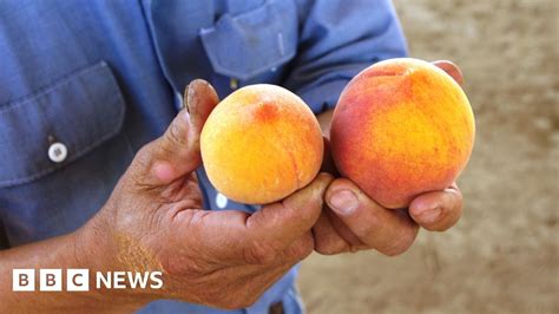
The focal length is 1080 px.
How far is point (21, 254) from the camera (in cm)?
70.2
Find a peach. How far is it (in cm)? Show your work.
Location: (402, 130)
Endpoints: (356, 183), (448, 76)
Size in the image = √((448 − 356)² + (183 − 76)²) = 141 px
Actual size ≈ 8.1 cm
Depth = focal length × actual size / size in the image = 1080 × 8.1 / 141 = 62.0 cm
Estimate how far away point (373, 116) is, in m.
0.616
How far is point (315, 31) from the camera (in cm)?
81.4
